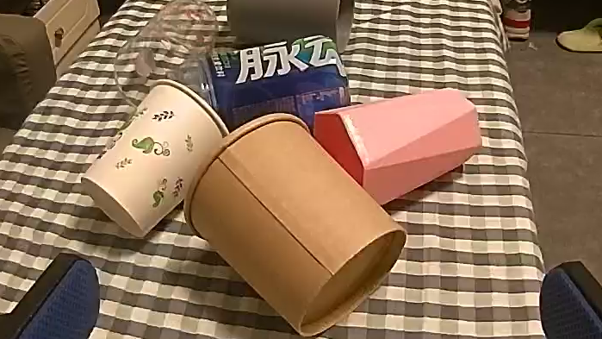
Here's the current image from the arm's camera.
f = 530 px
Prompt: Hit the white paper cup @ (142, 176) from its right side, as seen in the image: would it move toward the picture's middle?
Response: no

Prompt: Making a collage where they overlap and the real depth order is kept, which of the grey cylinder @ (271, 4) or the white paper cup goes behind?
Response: the grey cylinder

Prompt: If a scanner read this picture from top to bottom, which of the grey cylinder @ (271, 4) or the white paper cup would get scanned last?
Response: the white paper cup

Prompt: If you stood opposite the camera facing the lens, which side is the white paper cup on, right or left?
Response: right

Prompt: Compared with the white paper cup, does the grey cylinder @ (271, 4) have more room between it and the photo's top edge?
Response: no

